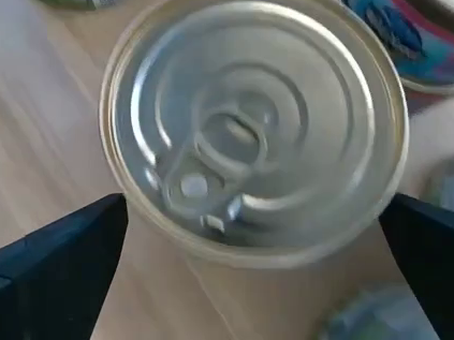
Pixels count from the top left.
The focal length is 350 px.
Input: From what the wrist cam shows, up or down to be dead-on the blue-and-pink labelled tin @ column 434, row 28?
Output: Up
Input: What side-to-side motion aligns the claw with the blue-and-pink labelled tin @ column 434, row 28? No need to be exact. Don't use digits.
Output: Three inches right
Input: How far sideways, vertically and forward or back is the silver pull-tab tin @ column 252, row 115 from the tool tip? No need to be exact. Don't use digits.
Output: Zero inches left, one inch up, zero inches forward
